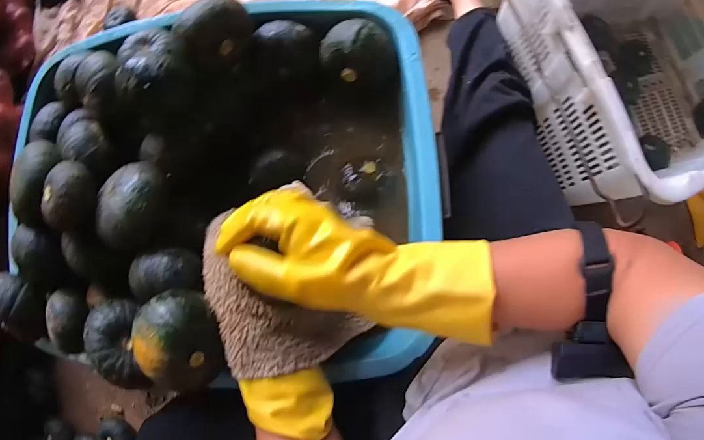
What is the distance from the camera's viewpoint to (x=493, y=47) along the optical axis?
61.2 centimetres

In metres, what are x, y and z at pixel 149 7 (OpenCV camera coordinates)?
(-0.508, -0.510, 0.792)

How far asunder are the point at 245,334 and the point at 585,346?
28.5 centimetres

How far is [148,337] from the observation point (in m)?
0.312

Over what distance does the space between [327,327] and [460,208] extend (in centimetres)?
25.3

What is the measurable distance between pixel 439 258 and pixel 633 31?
0.934 metres

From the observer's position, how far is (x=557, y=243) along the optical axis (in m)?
0.274

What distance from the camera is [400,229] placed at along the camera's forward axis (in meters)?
0.518

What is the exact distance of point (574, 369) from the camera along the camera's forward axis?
0.847 feet

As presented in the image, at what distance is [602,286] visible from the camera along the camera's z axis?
0.842 feet

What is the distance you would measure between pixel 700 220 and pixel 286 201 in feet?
3.184

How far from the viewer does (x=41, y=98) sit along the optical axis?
0.452 metres

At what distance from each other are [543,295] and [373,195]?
28.8 centimetres

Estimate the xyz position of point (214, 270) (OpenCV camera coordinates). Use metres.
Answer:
(-0.126, 0.048, 0.350)

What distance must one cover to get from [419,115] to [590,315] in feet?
0.927

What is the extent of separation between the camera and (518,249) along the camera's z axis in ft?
0.929

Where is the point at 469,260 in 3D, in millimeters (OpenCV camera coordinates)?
(87, 31, 290)

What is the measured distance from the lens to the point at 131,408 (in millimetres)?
683
